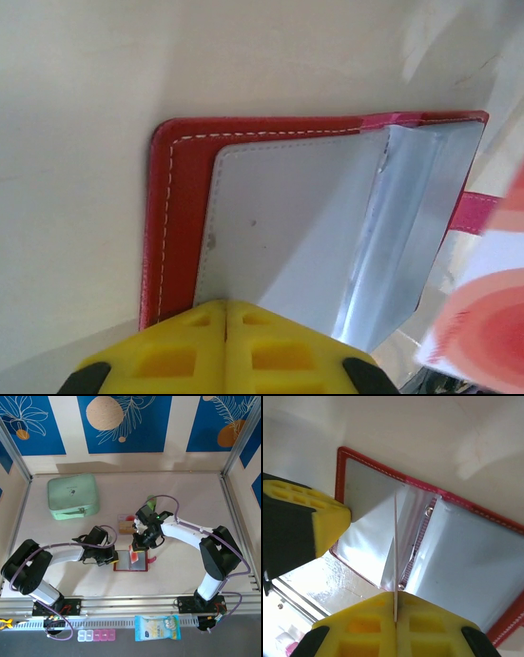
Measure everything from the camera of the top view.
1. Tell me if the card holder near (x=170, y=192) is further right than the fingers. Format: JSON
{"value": false}
